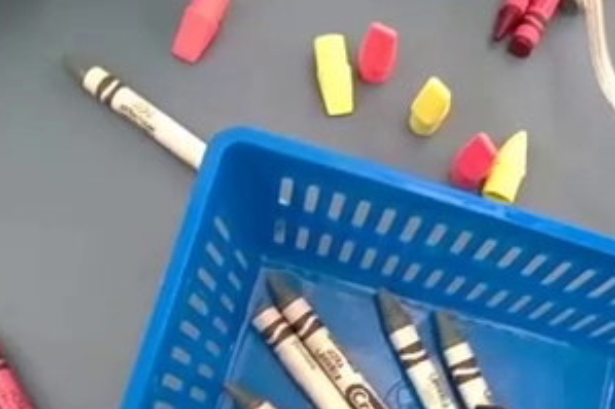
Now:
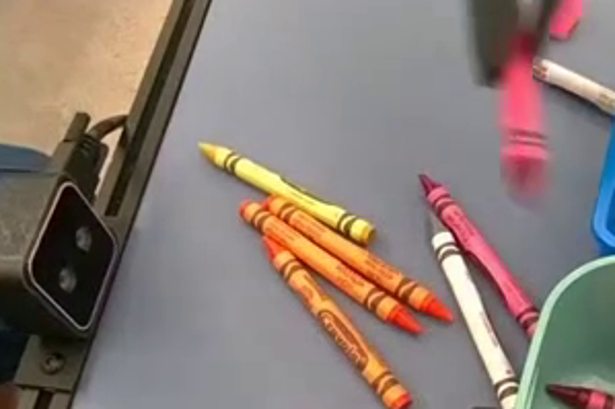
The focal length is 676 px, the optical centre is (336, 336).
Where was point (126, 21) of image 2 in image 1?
out of view
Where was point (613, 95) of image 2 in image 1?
hidden
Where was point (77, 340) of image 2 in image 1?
out of view
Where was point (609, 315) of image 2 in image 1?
out of view
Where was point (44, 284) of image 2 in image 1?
out of view
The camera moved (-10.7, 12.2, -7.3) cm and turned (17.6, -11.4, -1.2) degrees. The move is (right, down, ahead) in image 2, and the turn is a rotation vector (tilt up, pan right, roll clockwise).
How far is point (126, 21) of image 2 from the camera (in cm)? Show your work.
Same point in image 1: out of view, so can't triangulate
Depth by eye ~ 163.3 cm
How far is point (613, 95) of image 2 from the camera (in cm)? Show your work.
Same point in image 1: hidden, so can't triangulate
Depth by eye ~ 29.2 cm
